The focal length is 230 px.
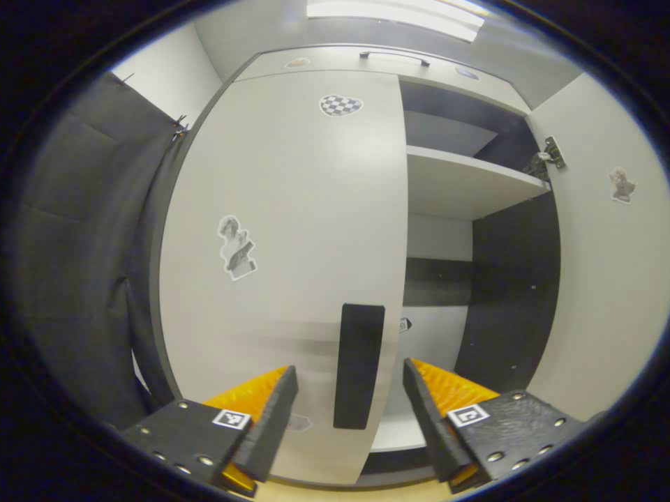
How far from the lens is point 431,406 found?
73 mm

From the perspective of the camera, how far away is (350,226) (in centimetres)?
19.2

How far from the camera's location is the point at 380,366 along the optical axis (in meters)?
0.175

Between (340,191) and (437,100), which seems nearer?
(340,191)

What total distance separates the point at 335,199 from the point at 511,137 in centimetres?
38.3

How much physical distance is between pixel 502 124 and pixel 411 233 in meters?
0.337

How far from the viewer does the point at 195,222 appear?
0.197 m

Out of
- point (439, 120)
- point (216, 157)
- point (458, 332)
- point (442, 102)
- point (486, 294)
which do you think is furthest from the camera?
point (458, 332)

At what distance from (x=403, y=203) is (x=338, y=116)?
13.5 centimetres

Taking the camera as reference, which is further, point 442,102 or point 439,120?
point 439,120

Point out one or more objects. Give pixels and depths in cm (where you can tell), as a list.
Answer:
- dark vertical handle (358, 364): 14.7 cm
- shelf (466, 188): 28.1 cm
- metal handle (393, 56)

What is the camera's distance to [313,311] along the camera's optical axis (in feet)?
0.611

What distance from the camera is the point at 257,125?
206mm

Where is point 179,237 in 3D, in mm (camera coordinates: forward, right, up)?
(196, -167, 17)

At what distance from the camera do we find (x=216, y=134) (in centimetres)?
20.8

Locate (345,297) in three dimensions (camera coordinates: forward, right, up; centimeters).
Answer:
(18.7, 0.9, -4.5)

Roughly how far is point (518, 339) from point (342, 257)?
1.167 feet

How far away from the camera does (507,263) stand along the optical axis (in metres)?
0.322
